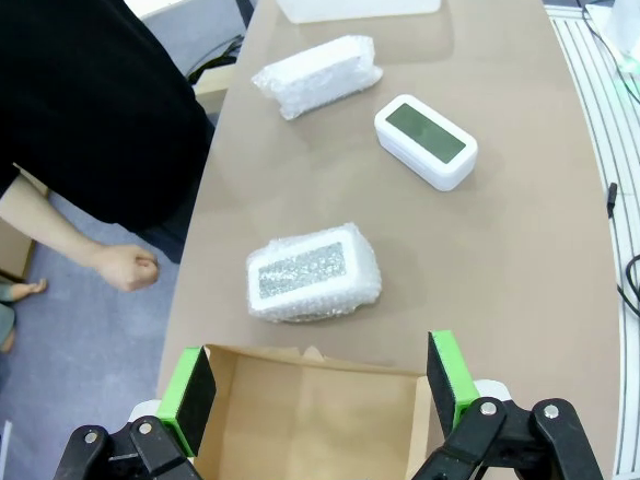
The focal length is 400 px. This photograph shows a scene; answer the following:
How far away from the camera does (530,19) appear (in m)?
0.571

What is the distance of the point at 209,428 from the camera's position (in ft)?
1.396

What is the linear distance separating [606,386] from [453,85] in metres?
0.472

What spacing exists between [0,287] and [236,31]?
217.9 cm

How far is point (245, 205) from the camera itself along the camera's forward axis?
1.876 ft

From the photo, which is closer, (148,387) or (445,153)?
(445,153)

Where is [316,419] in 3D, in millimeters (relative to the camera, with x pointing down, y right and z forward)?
(210, -3, 435)

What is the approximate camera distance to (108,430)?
151.7 cm

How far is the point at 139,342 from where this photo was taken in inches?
64.72

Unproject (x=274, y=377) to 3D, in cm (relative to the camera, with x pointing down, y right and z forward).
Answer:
(16.9, -5.6, 46.5)

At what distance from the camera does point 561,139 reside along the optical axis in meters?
0.479

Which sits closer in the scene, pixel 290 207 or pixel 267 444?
pixel 267 444

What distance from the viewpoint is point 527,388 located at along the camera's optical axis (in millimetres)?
386

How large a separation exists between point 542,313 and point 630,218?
1.052 feet

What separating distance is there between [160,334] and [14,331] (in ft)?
4.060

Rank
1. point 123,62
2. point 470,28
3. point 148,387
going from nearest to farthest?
point 123,62 → point 470,28 → point 148,387

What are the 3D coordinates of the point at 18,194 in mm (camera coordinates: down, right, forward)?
(-71, -469, 489)

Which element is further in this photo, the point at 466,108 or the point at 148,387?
the point at 148,387

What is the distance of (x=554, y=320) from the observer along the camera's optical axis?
404 millimetres

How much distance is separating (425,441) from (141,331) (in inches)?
64.33

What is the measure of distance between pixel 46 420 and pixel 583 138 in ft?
8.071

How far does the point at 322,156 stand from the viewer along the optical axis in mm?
567

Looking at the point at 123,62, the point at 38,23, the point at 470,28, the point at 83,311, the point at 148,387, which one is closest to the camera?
the point at 38,23
